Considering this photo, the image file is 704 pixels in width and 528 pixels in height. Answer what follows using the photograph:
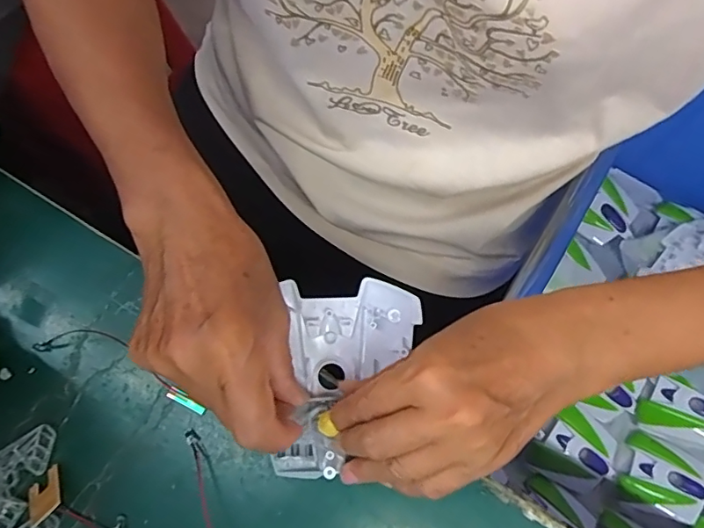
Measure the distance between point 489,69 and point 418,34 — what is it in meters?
0.044

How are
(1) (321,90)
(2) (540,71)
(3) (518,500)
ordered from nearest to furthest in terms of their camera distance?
1. (2) (540,71)
2. (3) (518,500)
3. (1) (321,90)

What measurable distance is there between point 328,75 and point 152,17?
0.389 ft

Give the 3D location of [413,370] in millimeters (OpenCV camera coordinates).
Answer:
(28, 49, 243)

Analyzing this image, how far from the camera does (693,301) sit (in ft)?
0.810

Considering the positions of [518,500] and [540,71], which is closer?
[540,71]

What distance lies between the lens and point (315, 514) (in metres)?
0.300

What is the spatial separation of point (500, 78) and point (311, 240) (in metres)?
0.260

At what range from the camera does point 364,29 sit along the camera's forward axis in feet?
0.995

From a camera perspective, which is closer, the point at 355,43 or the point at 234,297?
the point at 234,297

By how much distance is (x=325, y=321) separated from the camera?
31.3 cm

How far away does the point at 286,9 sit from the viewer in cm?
29.8

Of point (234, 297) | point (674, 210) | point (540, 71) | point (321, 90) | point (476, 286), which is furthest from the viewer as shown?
point (674, 210)

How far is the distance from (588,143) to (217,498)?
308 mm

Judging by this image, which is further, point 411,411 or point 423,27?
point 423,27

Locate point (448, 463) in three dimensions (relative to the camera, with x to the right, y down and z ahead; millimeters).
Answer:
(45, 93, 244)

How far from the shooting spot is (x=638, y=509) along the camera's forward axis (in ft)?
2.014

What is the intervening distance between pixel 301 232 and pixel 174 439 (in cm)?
24.1

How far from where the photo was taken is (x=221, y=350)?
22.4 cm

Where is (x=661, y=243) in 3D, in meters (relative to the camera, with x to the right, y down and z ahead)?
(0.413, -0.026, 0.714)

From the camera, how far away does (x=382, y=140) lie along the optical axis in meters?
0.379

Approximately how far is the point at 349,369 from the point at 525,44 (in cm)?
19.5

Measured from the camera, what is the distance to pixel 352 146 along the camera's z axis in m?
0.391
